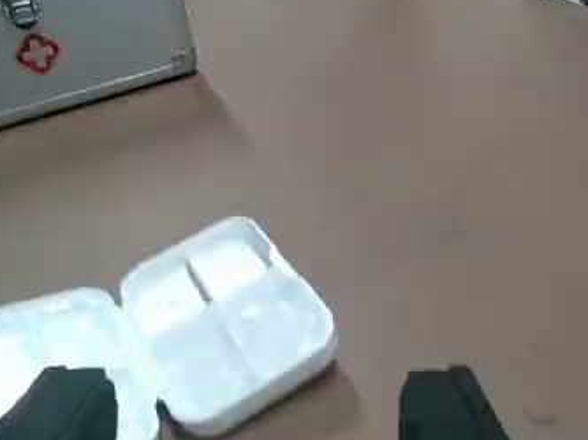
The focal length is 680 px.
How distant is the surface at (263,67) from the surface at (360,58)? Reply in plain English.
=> They're about 0.084m apart.
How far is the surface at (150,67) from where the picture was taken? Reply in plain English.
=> It's 0.566m away.
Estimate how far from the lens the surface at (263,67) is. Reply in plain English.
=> 0.583m or so.
